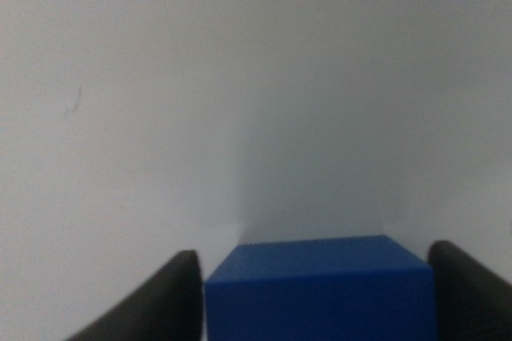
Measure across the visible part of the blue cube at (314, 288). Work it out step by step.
True span ≈ 5.6 cm
Edges: (205, 288), (432, 288)
Apparent span = 432 − 205 = 227 px
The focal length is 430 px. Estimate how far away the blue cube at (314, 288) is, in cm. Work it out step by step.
Depth = focal length × true span / apparent span = 430 × 5.6 / 227 = 10.6 cm
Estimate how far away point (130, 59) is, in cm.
16.7
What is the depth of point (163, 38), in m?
0.168
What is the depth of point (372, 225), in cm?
16.1
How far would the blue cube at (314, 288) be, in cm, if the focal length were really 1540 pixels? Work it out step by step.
Depth = focal length × true span / apparent span = 1540 × 5.6 / 227 = 38.0 cm
